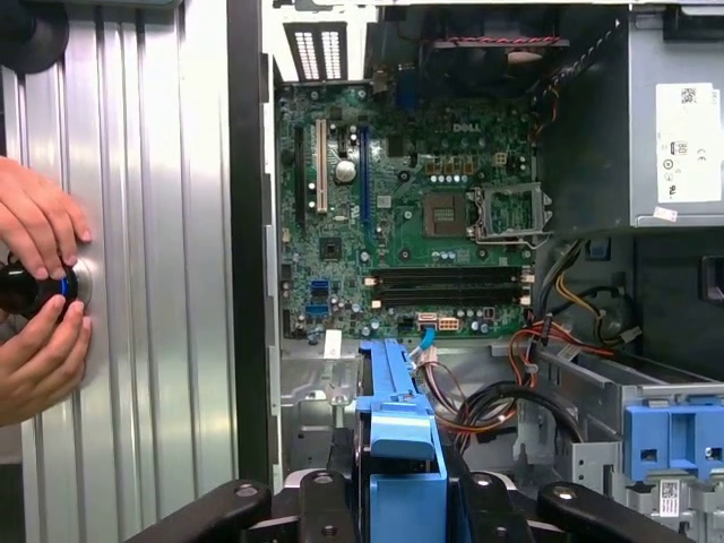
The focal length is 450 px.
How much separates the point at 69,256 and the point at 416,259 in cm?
33.1

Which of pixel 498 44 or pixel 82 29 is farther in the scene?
pixel 82 29

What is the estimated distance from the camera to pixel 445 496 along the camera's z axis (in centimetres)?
11.6

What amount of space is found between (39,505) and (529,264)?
0.548m

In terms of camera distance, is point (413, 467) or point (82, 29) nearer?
point (413, 467)

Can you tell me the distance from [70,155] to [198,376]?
0.254m

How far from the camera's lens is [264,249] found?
278mm

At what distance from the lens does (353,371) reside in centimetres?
37.5

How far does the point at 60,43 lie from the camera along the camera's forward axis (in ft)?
1.415

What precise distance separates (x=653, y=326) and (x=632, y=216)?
0.180m

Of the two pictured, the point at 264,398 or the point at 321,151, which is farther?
the point at 321,151

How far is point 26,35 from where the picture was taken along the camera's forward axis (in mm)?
421

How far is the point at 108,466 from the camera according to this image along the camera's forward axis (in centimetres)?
45.0

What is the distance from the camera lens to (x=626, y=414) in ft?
0.958

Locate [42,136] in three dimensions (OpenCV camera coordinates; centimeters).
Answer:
(-31.6, -14.0, 43.8)

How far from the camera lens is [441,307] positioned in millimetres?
434

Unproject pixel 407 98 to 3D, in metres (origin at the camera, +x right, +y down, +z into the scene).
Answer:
(0.043, -0.169, 0.422)

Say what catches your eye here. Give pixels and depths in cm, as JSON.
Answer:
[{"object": "table", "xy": [169, 227], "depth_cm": 44.6}, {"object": "disk", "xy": [395, 396], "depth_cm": 15.8}, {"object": "dark knob", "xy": [24, 289], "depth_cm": 39.8}]
